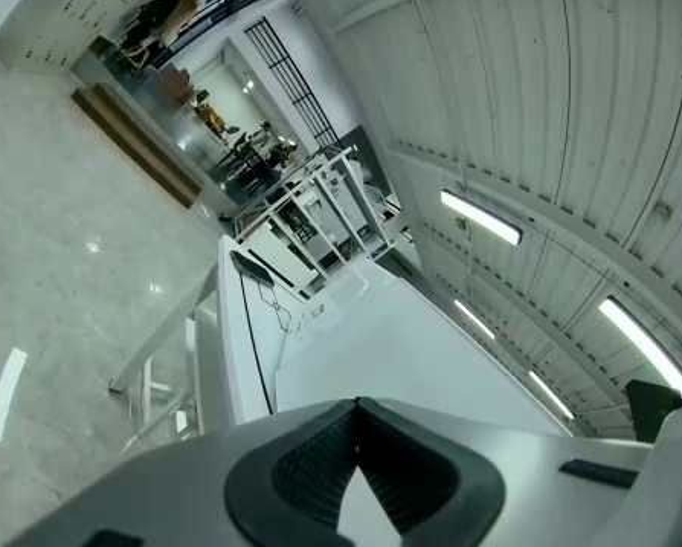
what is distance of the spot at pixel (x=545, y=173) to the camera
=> It's 1.5 m away.
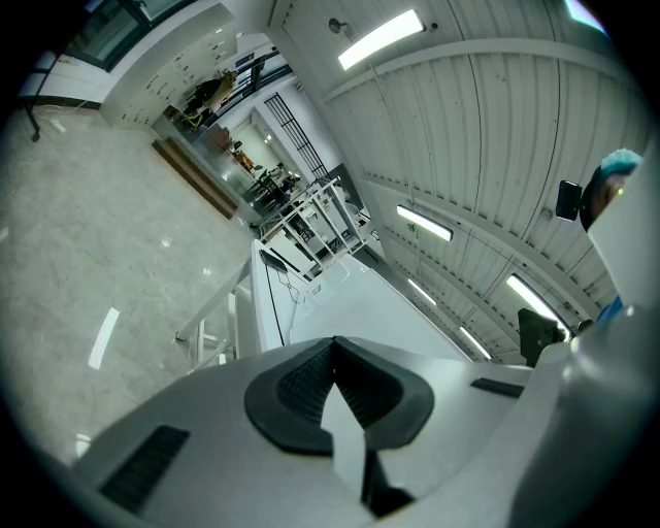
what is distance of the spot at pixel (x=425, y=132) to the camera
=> It's 1.5 m away.
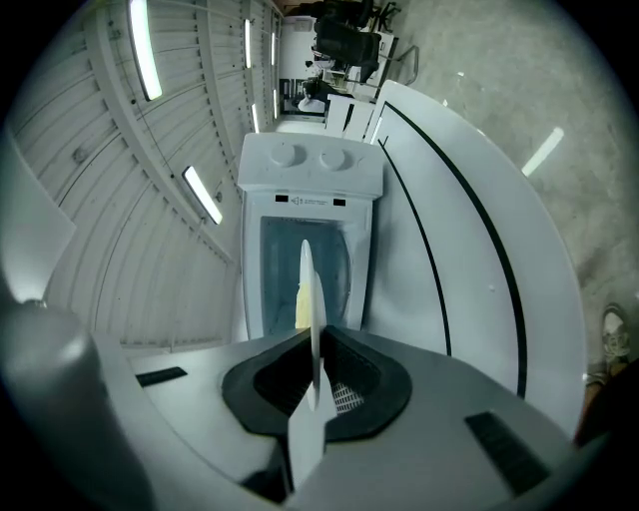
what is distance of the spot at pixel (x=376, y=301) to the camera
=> It's 0.3 m away.
